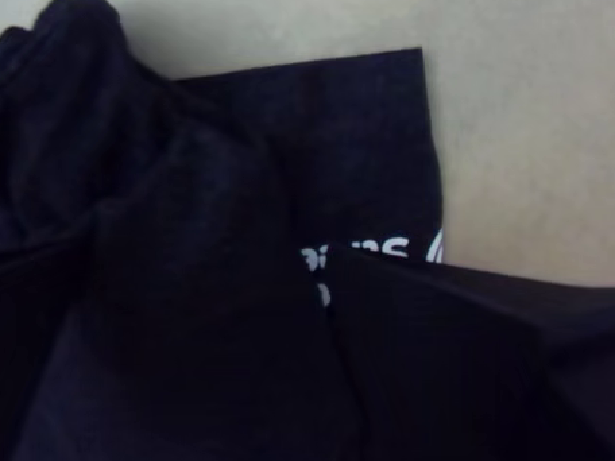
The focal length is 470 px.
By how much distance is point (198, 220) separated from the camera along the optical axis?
0.110 m

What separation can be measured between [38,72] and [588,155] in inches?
6.40

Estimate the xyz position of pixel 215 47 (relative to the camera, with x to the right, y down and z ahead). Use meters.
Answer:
(-0.026, -0.052, 0.124)

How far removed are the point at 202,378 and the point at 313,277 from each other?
4.1 centimetres

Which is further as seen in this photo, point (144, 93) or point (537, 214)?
point (537, 214)

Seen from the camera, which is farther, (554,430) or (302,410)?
(302,410)

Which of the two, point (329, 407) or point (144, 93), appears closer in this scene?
point (144, 93)

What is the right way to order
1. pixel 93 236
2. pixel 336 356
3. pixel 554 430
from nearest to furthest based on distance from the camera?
1. pixel 554 430
2. pixel 93 236
3. pixel 336 356

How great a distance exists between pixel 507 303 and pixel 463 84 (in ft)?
0.271

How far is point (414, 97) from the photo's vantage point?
0.123 metres

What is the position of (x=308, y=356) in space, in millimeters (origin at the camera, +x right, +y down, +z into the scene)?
(1, 35, 125)

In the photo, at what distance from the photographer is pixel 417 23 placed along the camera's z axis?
4.83 inches

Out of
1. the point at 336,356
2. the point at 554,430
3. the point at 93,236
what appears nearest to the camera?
the point at 554,430

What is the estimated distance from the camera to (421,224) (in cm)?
12.6

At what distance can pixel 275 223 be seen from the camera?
0.117 meters

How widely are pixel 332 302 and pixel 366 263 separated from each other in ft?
0.082

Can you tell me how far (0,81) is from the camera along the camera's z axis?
0.092 meters

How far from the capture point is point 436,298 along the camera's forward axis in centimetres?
7.9

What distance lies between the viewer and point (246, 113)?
116 mm

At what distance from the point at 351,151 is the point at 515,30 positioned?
0.067 m

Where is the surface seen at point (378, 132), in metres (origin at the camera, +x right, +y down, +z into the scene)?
(0.019, -0.025, 0.118)

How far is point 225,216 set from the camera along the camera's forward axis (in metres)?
0.111
